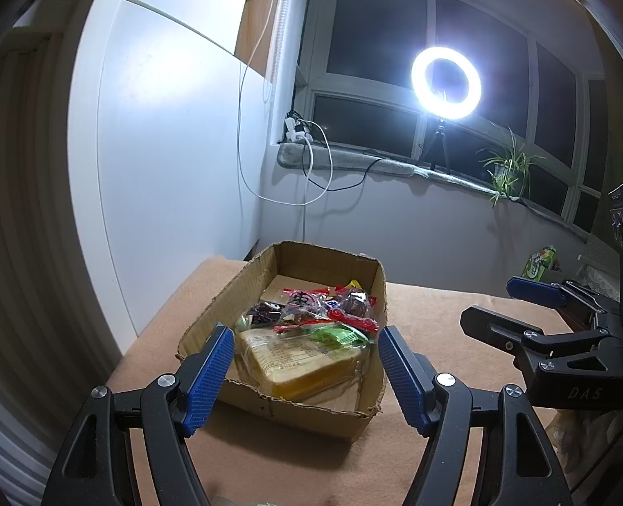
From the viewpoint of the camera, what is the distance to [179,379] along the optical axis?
0.07m

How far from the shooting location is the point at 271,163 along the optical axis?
739mm

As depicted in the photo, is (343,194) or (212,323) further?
(343,194)

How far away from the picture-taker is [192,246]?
391 millimetres

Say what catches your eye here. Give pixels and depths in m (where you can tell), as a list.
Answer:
- green packet (336, 336): 0.227 m
- green carton (540, 262)
- open cardboard box (246, 286): 0.303 m
- bagged yellow cake (299, 360): 0.210 m

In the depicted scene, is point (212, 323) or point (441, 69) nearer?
point (212, 323)

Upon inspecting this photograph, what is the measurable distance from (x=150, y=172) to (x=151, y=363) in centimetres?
21.9

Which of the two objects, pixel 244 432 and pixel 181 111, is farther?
pixel 181 111

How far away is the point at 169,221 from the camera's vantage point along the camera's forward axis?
12.08 inches

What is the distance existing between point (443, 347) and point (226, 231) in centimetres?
47.9

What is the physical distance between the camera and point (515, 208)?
0.70 m

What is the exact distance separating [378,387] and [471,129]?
5.542 ft

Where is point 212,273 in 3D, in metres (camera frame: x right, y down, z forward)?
(-0.165, 0.034, 0.397)

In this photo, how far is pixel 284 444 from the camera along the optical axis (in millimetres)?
166

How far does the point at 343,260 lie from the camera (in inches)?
14.83

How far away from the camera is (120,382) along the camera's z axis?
179 mm

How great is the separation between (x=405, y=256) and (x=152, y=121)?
805 millimetres

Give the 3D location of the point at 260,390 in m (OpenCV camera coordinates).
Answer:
(-0.043, 0.116, 0.187)
